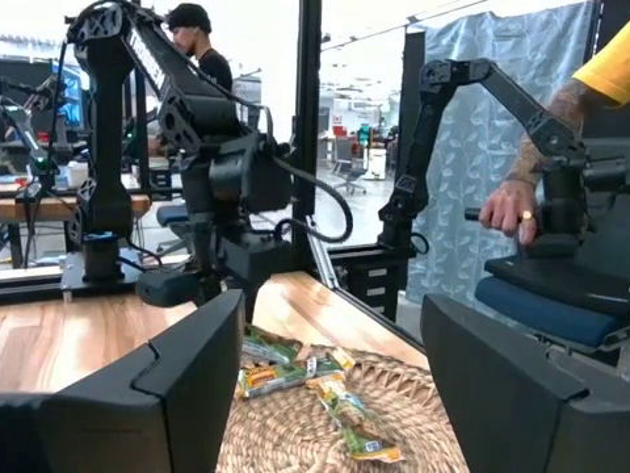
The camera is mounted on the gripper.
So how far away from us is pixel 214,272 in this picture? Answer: 0.471 m.
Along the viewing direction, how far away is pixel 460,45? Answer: 2.964 m.
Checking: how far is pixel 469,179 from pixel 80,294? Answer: 2.710 m.
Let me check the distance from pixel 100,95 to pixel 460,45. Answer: 2.929 m.
